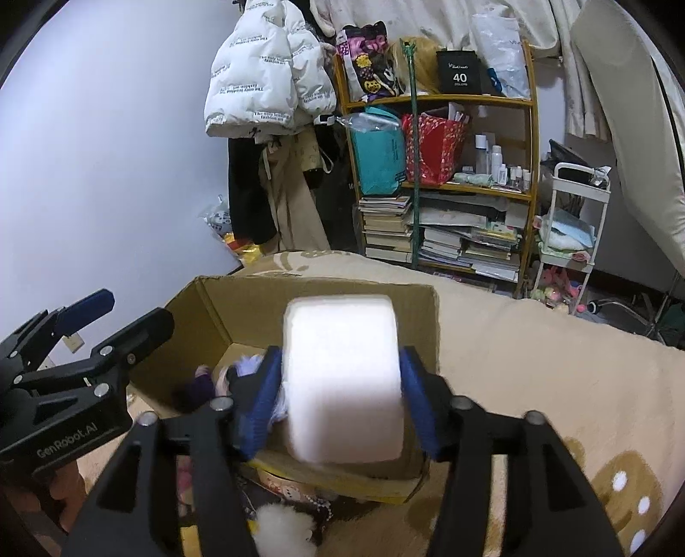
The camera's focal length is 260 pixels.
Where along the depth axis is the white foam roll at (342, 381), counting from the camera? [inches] 3.6
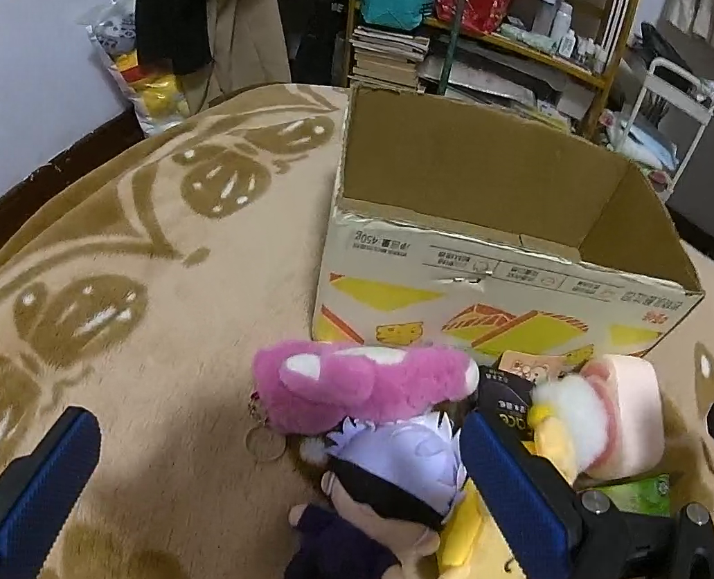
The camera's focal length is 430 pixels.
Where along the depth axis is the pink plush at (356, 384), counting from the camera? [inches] 7.9
